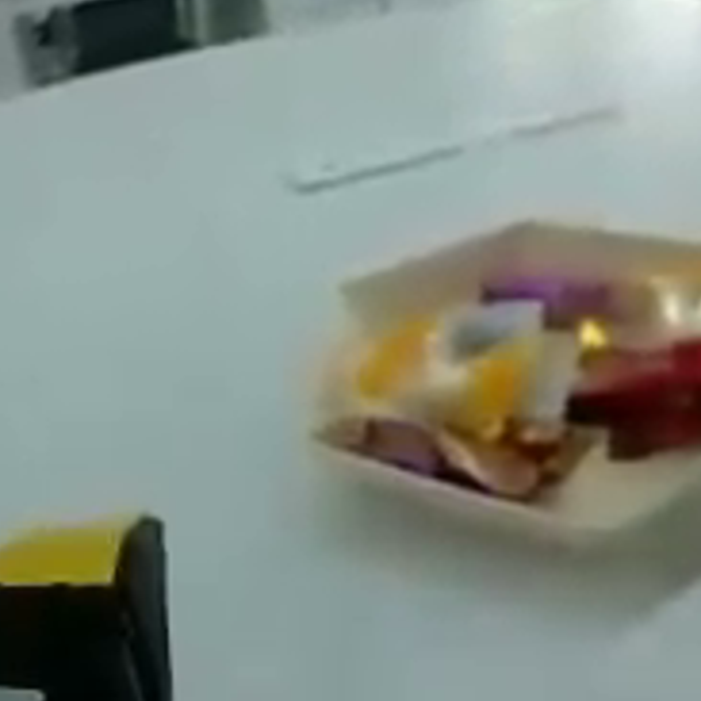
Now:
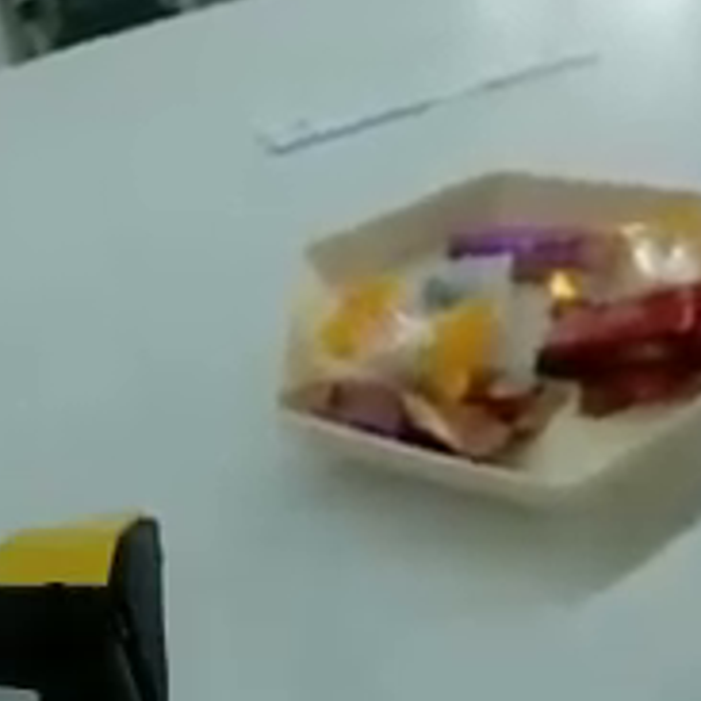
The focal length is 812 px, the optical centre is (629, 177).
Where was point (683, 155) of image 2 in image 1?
out of view
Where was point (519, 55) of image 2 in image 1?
[542, 105]
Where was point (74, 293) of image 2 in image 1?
[98, 319]
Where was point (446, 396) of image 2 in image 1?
[479, 437]
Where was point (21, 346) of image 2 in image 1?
[43, 369]
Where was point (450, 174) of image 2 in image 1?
[476, 220]
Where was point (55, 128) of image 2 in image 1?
[78, 154]
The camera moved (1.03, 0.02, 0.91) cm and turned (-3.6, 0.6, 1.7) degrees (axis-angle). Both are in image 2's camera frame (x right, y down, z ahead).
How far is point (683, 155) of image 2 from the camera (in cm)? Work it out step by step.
Match in image 1: out of view, so can't triangulate
Depth ~ 52.2 cm
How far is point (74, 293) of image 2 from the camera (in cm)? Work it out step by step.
Match in image 1: (98, 319)
Lens distortion: too large to triangulate
Depth ~ 38.2 cm
